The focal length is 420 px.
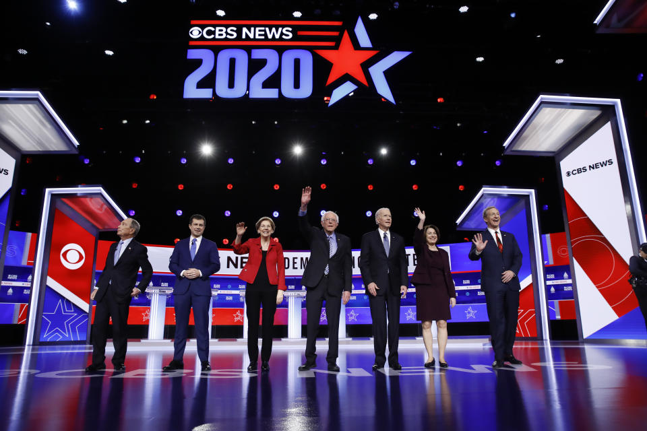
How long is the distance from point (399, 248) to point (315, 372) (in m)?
1.36

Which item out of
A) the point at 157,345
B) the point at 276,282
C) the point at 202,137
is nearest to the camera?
the point at 276,282

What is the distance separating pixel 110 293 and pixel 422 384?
9.20 feet

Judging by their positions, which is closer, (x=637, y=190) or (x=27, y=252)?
(x=637, y=190)

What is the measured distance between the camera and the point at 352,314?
36.7 feet

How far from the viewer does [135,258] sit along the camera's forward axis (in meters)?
3.96

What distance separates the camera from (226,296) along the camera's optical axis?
10508 mm

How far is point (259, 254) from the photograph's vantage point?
153 inches

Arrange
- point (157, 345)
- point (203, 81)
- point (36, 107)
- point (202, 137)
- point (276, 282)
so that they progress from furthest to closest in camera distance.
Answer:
point (202, 137)
point (203, 81)
point (157, 345)
point (36, 107)
point (276, 282)

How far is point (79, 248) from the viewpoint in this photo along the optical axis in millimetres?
8141

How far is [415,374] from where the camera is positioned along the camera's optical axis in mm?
3244

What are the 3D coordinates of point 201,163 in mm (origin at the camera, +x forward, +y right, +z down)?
(11688, -3380, -1425)

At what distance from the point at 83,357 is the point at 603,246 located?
731cm

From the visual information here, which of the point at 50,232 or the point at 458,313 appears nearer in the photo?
the point at 50,232

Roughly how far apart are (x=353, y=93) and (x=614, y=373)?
22.0 feet

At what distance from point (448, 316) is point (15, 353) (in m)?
5.40

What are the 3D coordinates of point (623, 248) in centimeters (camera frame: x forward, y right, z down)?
(607, 430, 47)

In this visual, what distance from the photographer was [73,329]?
25.6 feet

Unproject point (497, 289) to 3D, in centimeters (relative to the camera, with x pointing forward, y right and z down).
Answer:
(384, 158, 68)

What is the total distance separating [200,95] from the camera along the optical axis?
8.06 metres

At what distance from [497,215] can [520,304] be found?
5.66 meters

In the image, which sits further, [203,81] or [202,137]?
[202,137]

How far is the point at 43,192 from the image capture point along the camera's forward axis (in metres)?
7.59
